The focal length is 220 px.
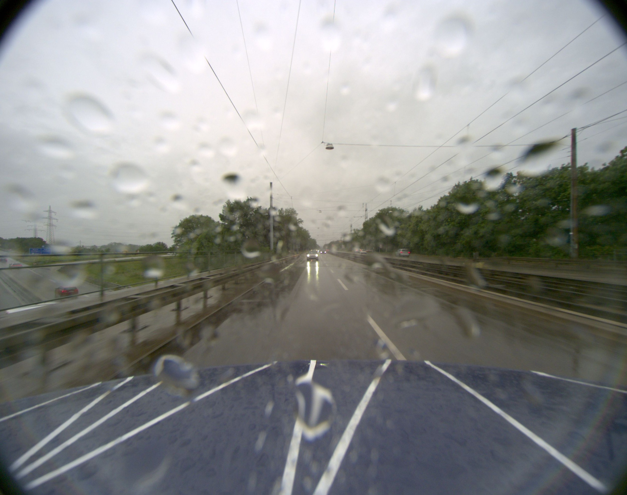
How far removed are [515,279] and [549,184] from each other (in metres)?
24.0

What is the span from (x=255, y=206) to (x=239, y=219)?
11.5ft

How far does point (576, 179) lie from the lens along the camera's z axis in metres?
22.5

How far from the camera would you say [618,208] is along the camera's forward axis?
17688mm

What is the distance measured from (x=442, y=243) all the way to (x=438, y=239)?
1.07m

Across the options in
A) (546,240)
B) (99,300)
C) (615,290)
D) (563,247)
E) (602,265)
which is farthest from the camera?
(546,240)

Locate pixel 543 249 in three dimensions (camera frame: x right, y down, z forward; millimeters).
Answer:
(22787, -93, 21938)

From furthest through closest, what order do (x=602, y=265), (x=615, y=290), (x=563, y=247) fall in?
(x=563, y=247), (x=602, y=265), (x=615, y=290)

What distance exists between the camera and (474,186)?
36257mm

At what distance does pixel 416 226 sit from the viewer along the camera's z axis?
53.7 m

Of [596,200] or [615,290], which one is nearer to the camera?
[615,290]

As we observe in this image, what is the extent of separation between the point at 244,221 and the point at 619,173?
41.1 m

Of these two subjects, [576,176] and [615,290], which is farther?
[576,176]

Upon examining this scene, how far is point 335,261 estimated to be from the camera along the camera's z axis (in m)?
25.7

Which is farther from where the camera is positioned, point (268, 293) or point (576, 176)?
point (576, 176)

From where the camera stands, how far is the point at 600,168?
20.9 m

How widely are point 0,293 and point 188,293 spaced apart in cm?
378

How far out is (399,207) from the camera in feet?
247

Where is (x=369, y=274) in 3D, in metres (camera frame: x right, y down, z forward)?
(3.18, 1.44, 12.89)

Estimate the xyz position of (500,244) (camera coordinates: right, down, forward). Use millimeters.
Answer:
(23061, -629, 27285)

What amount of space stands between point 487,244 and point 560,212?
27.1 ft

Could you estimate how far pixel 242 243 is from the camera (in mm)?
33046

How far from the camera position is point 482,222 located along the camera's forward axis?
3037 cm
